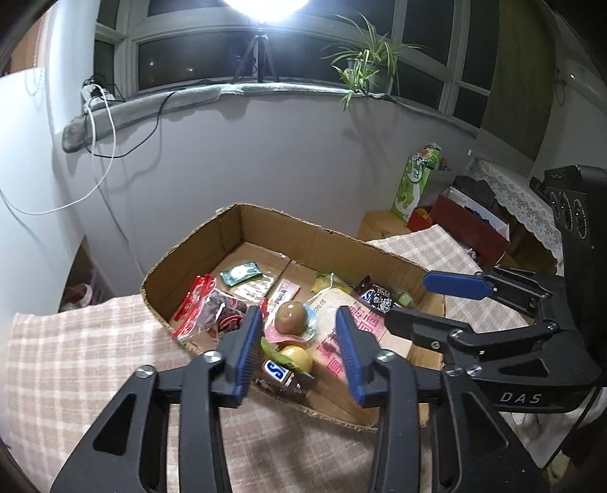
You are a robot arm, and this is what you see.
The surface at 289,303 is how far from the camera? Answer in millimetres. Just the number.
185
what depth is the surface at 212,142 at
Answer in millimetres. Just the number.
493
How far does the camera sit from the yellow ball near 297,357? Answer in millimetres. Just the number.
156
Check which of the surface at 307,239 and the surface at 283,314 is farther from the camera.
surface at 307,239
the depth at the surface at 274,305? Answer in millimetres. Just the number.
240
